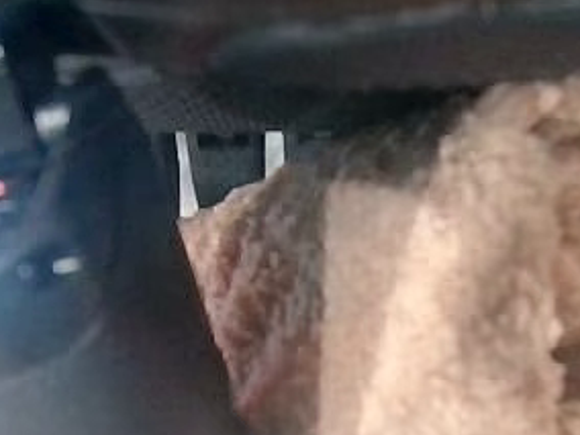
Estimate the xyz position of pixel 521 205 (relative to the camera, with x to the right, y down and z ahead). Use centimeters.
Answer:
(2.5, -0.1, 6.8)

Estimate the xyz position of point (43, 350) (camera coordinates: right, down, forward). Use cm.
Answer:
(-2.3, 1.2, 5.4)

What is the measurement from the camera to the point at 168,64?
60 mm

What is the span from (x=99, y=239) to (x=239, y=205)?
3.7 cm

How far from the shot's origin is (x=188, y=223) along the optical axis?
0.309 ft

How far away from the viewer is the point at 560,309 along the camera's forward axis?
2.68 inches

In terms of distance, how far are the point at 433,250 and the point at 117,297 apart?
3.5cm

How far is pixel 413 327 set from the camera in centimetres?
7.0

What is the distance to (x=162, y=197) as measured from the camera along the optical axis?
0.063m

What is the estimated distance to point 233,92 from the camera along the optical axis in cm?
7.0

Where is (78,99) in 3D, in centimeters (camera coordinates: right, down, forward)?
(-1.9, -1.1, 5.7)

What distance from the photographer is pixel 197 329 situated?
68mm

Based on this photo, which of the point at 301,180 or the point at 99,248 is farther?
the point at 301,180

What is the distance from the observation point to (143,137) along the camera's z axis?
0.201ft

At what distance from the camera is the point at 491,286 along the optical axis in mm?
68

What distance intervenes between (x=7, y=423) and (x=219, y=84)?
41 mm

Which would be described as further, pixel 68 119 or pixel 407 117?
pixel 407 117

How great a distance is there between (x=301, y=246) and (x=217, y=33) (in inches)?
1.31

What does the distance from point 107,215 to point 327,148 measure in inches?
1.41

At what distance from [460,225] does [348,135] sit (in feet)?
0.065
